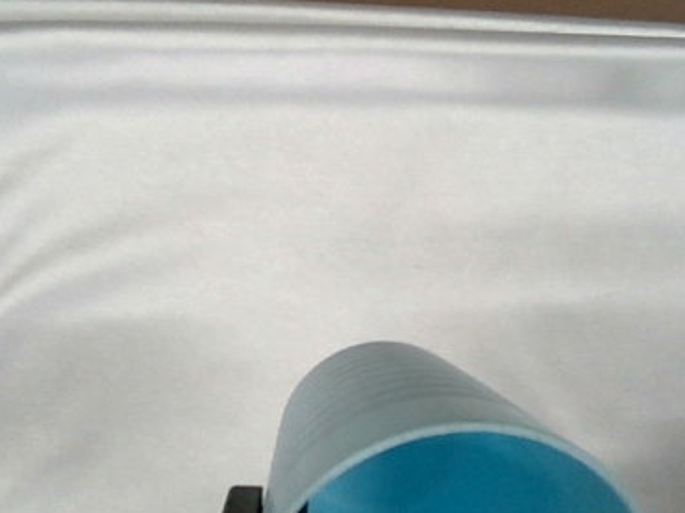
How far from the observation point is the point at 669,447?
0.384 metres

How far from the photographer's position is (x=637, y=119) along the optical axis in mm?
373

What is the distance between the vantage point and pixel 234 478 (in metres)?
0.353

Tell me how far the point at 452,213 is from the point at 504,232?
29mm

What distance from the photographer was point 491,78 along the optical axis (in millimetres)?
361

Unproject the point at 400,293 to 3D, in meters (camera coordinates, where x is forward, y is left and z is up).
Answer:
(0.361, -0.029, -0.019)

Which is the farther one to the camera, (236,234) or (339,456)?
(236,234)

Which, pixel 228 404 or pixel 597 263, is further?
pixel 597 263

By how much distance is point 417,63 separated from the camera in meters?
0.356

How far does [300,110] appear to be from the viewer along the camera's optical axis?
34.9 cm

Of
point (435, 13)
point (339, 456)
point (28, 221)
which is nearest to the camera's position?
point (339, 456)

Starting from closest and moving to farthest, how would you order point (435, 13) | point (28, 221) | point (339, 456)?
1. point (339, 456)
2. point (28, 221)
3. point (435, 13)

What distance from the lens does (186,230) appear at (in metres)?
0.345

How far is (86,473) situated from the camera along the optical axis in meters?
0.343

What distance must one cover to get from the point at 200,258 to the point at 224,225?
0.020 meters

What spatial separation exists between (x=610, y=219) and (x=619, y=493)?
10.39 inches

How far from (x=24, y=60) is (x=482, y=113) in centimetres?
22.1

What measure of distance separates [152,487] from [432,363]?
21.7cm

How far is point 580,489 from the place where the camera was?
0.152m

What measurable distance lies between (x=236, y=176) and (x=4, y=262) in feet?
0.385

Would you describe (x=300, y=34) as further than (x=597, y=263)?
No

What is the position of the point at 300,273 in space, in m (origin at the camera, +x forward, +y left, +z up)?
(0.353, 0.021, -0.008)

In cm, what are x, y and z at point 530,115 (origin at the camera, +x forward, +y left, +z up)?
(36.5, -9.4, 7.0)
